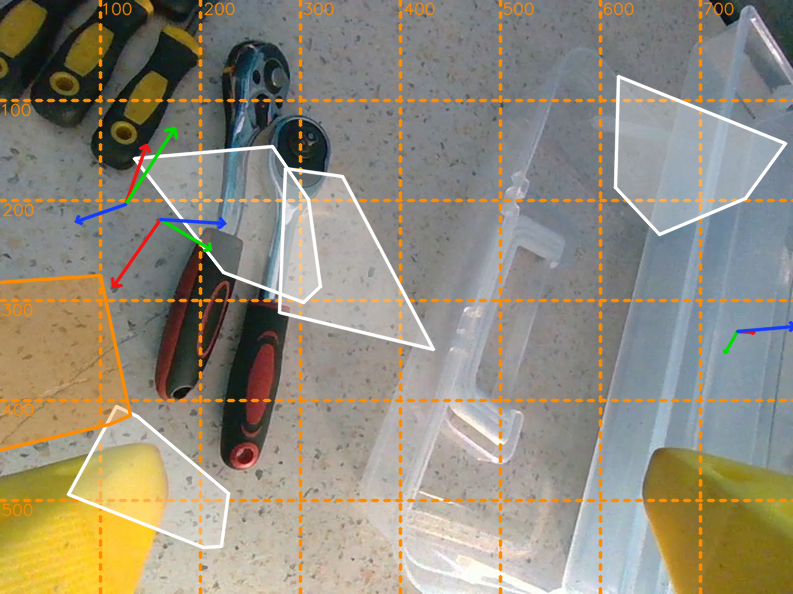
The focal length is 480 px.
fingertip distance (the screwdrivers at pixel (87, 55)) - 17.7 cm
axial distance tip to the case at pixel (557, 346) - 19.2 cm
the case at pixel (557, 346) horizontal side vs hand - right
